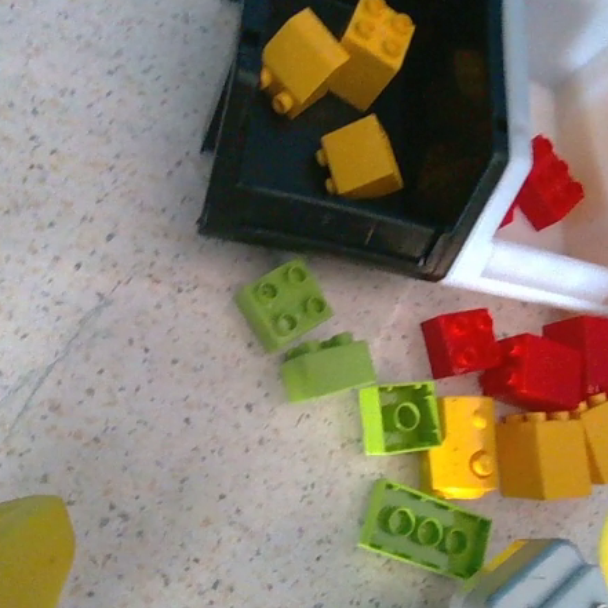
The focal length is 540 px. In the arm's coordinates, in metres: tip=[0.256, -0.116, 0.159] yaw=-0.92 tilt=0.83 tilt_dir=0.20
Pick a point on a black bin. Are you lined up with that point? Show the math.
Black bin: at (313, 233)
Going straight down, the gripper lands at: (185, 490)
Error right in the image ~ 0.042 m
Error up in the image ~ 0.109 m
Image right, in the arm's axes = (cos(yaw), sin(yaw)) = (cos(-0.92), sin(-0.92)) = (0.606, -0.796)
Image up, in the arm's axes = (-sin(yaw), cos(yaw)) = (0.796, 0.606)
Move = error right * image right + error up * image up = 0.042 * (0.606, -0.796) + 0.109 * (0.796, 0.606) = (0.112, 0.033) m
New position = tip + move = (0.256, -0.116) + (0.112, 0.033) = (0.368, -0.083) m
Distance to move = sqrt(0.112**2 + 0.033**2) = 0.117 m
Lined up (within 0.02 m)? 0.117 >= 0.02, so no
